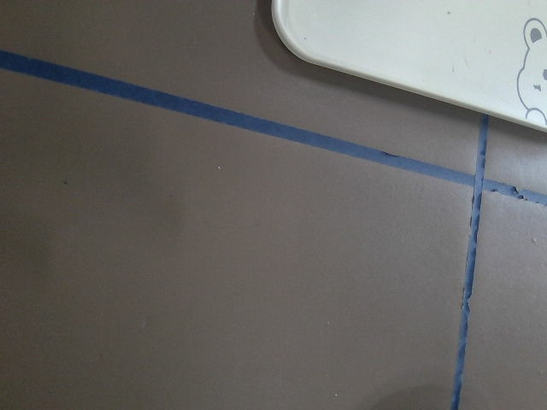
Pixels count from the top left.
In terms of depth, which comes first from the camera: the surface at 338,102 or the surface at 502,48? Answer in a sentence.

The surface at 338,102 is closer to the camera.

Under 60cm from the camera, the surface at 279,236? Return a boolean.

true

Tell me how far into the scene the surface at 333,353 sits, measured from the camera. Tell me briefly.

Roughly 28.9cm from the viewpoint.

